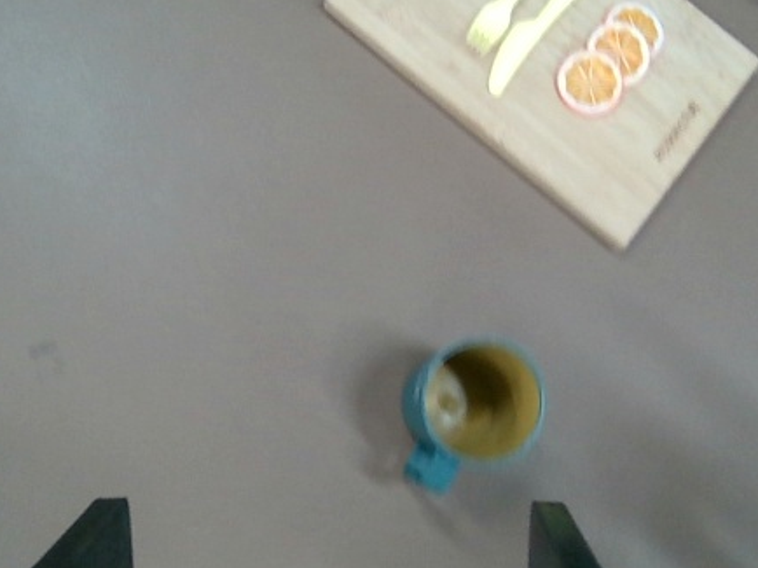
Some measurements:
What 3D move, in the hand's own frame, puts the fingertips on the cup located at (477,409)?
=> right 3.4 in, down 2.3 in, forward 13.0 in
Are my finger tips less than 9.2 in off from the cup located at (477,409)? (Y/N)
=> N
